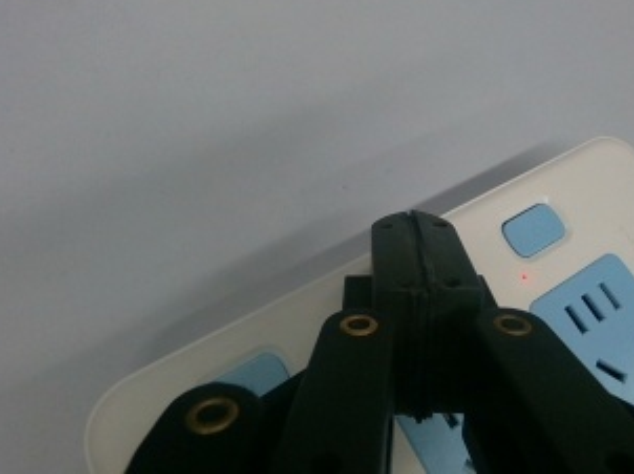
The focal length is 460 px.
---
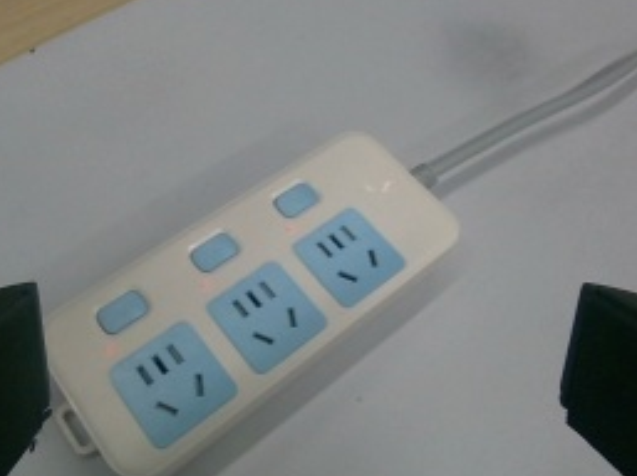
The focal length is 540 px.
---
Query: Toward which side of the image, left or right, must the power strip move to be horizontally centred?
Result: right
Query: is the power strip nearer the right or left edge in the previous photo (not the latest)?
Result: right
